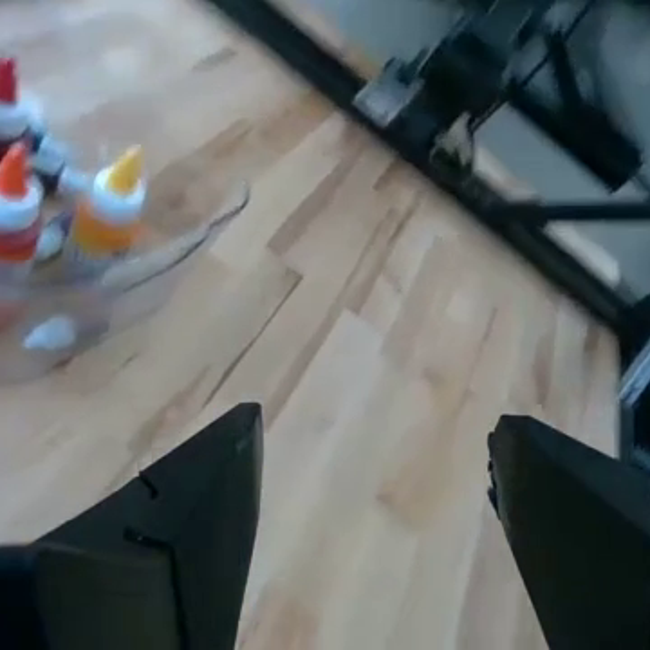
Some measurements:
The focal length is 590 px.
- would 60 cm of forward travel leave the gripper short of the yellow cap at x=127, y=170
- No
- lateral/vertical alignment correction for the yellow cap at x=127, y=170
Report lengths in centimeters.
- Left: 11.9 cm, up: 3.0 cm
